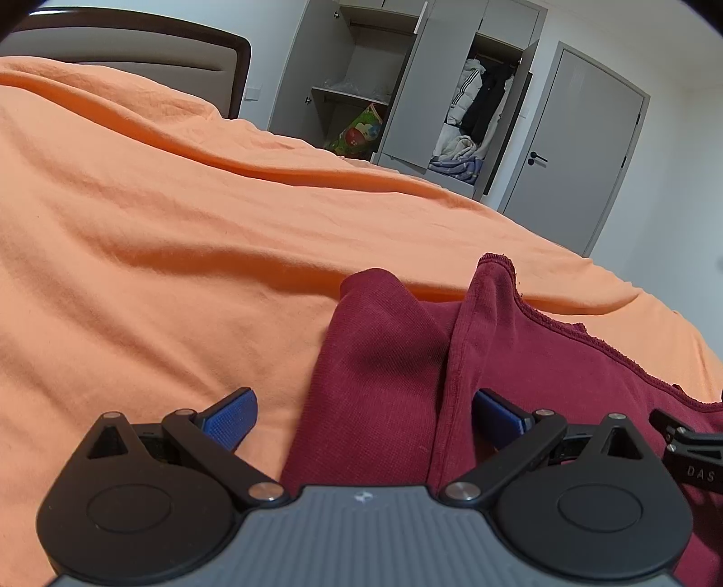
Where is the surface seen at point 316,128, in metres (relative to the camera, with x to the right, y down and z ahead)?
(-0.448, -1.750, 2.862)

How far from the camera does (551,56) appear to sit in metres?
1.739

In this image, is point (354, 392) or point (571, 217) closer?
point (354, 392)

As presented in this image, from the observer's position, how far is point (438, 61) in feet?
6.661

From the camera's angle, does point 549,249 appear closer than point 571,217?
Yes

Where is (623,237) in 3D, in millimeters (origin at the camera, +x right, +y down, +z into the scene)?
(2201, -626, 2172)

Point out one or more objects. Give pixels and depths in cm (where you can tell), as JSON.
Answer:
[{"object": "dark headboard", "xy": [136, 50]}, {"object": "closed door", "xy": [583, 149], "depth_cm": 202.0}, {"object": "dark red garment", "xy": [542, 361]}, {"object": "orange bedsheet", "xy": [158, 253], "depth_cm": 16.0}, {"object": "open grey wardrobe", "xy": [407, 90]}]

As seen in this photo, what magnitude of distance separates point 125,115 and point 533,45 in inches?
110.97

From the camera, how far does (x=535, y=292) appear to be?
31.3 centimetres

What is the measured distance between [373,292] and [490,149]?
2.631 meters

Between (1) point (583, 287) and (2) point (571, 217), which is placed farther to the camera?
(2) point (571, 217)

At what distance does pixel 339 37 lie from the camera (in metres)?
2.318

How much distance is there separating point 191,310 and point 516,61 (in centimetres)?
307.2

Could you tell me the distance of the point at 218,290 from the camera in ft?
0.545

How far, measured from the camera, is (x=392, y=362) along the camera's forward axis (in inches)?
6.08

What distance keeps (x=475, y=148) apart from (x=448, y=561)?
2812 millimetres

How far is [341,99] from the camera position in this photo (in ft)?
8.740

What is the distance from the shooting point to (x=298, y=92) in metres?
2.330
